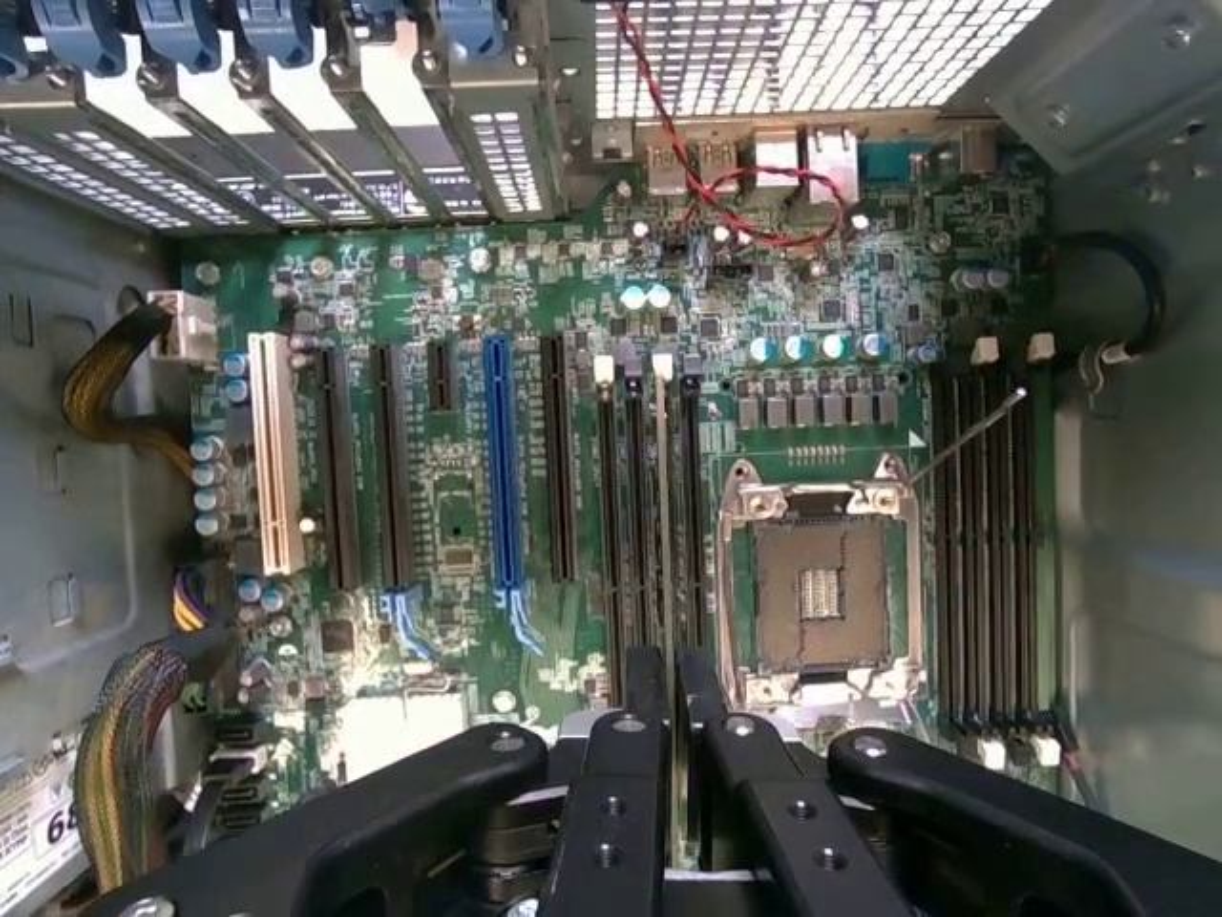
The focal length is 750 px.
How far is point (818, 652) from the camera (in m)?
0.284
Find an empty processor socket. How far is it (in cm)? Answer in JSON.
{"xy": [823, 591], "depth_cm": 28.4}
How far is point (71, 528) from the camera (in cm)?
22.6
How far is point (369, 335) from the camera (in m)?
0.279
